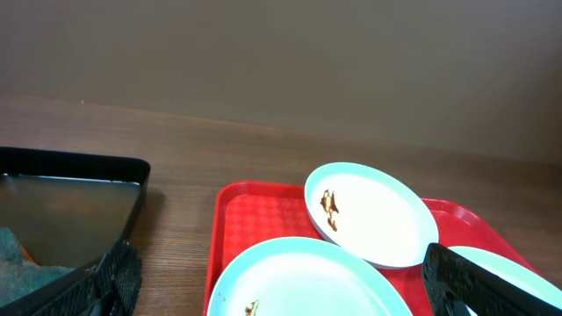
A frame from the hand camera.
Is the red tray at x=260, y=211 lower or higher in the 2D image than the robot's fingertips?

higher

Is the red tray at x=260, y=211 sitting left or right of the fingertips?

left

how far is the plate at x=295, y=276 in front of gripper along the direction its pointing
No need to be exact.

14 centimeters

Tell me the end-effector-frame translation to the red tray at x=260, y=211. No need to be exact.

left by 3 centimeters, down by 15 centimeters, forward by 23 centimeters

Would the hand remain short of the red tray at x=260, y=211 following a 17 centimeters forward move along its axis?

yes

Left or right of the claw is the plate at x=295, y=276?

right

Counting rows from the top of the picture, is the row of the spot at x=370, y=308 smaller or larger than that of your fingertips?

larger

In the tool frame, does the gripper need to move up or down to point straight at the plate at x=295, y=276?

down

